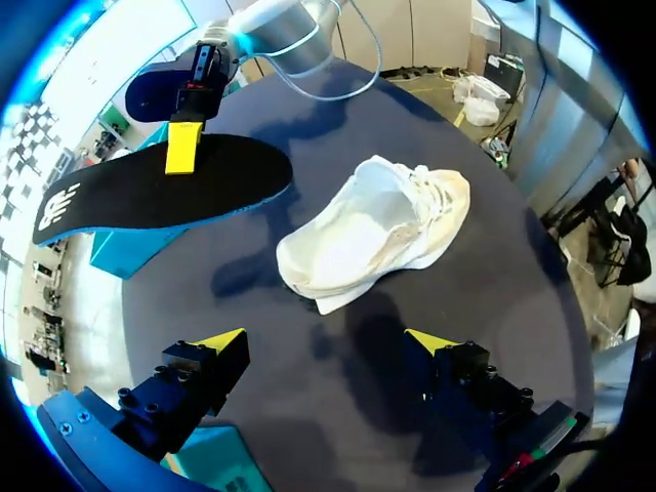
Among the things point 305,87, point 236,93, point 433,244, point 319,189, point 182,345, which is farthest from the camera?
point 236,93

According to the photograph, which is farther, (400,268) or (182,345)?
(400,268)

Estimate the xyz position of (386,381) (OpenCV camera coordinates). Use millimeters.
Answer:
(78, 170, 236)

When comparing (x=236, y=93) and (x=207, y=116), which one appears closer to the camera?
(x=207, y=116)

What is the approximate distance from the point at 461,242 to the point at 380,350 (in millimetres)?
196

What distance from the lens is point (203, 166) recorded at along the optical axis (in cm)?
12.8

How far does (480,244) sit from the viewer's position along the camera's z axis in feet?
0.893

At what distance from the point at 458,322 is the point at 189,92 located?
39.8 centimetres

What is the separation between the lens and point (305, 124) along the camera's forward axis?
45.7 centimetres

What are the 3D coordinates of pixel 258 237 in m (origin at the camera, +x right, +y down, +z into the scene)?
(-0.115, -0.023, 0.358)

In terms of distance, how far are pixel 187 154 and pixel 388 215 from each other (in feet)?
0.758

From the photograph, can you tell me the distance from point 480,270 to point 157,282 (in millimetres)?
627

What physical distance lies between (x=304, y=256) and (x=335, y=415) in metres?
0.219

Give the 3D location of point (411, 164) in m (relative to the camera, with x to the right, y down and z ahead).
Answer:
(0.154, -0.156, 0.350)

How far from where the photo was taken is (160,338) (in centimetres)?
32.9

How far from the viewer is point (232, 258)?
13.97 inches

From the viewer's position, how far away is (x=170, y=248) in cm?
40.7

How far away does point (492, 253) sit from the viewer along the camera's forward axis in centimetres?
26.2

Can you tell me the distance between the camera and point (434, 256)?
27.1cm

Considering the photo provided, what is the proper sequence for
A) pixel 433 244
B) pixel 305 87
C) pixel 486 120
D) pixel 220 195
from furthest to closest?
pixel 486 120, pixel 305 87, pixel 433 244, pixel 220 195

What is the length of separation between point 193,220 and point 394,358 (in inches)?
10.45

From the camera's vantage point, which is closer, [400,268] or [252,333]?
[400,268]

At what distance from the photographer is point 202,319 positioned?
324 millimetres
